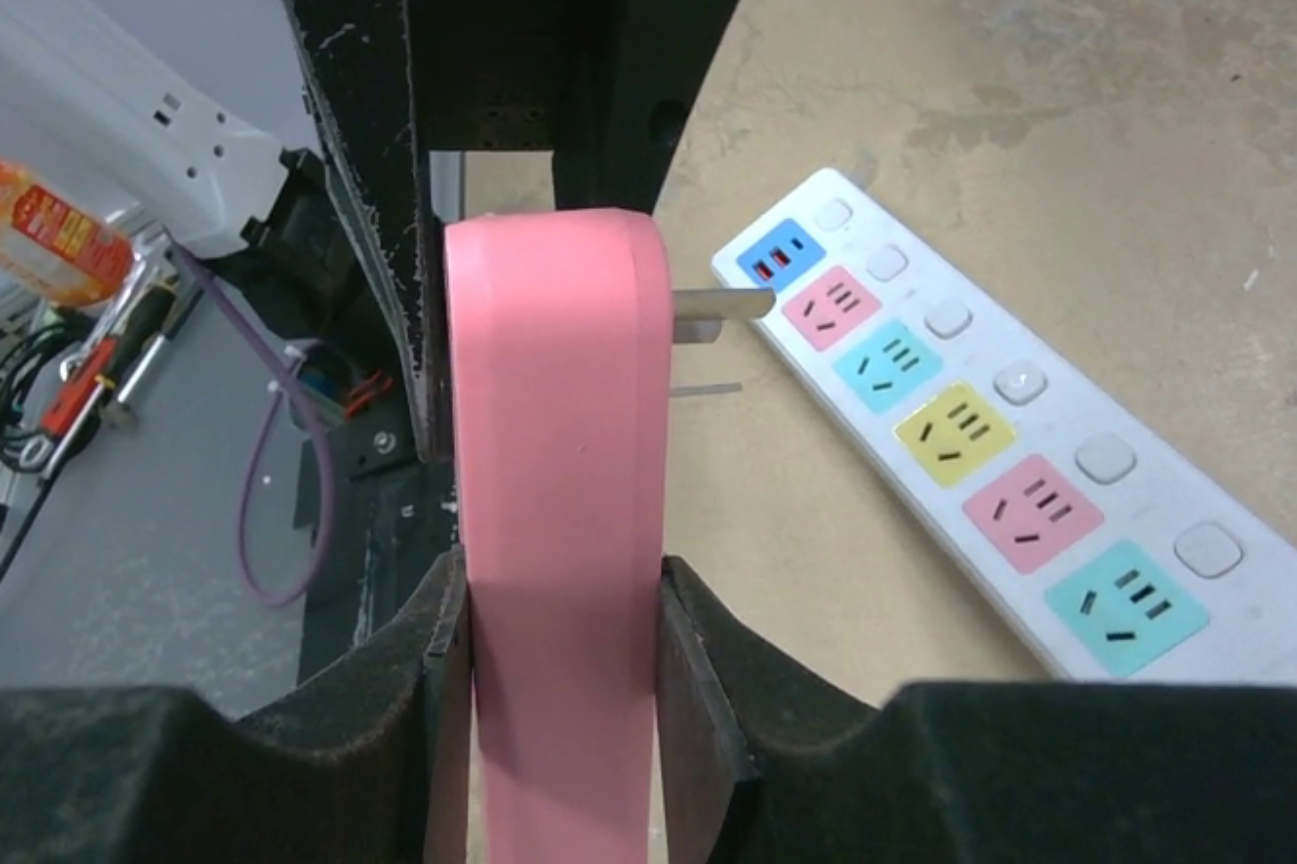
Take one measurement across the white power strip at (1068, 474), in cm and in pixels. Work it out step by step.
Actual span ≈ 8.1 cm
Opposite edges: (978, 584), (1122, 409)
Span in the image = √((1122 - 978)² + (584 - 409)²) = 227 px
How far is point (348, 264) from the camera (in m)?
0.483
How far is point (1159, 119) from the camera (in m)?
0.371
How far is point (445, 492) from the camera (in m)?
0.491
